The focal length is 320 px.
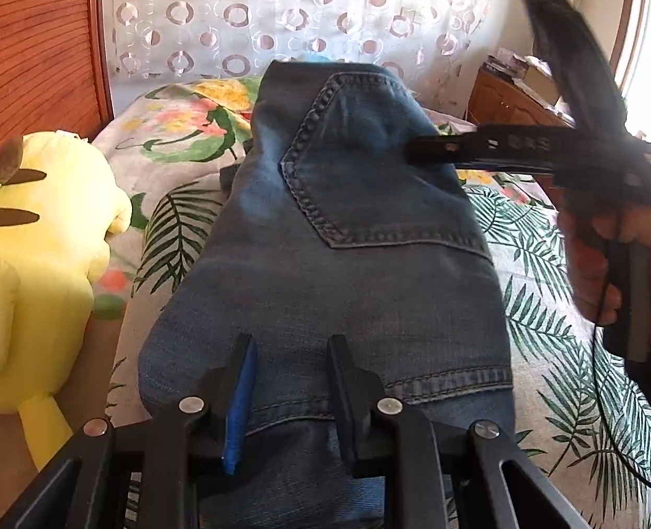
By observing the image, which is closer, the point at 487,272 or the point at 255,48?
the point at 487,272

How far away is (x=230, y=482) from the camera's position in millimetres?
89

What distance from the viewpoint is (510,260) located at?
25.1cm

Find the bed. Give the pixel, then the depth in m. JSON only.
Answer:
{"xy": [558, 344], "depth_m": 0.197}

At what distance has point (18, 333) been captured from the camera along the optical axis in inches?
7.65

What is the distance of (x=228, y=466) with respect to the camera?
62 mm

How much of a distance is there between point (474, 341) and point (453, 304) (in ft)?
0.063

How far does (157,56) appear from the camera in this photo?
134.1cm

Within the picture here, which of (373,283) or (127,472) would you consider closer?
(127,472)

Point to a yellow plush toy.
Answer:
[8,276]

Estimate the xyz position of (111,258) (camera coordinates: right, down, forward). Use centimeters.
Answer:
(-30.2, -0.9, 38.8)

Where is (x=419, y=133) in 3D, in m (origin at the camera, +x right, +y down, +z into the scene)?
(0.060, -0.081, 0.186)

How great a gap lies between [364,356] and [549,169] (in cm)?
11.4

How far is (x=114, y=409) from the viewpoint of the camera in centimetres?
11.8

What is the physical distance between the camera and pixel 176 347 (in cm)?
11.4

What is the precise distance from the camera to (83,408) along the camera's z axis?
0.817ft

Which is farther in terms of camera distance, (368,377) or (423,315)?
(423,315)

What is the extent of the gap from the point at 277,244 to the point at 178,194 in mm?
125

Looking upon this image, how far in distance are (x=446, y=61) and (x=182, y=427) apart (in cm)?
212.9

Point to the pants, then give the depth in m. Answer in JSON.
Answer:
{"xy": [338, 250], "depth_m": 0.151}

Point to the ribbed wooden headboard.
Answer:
(2,45)
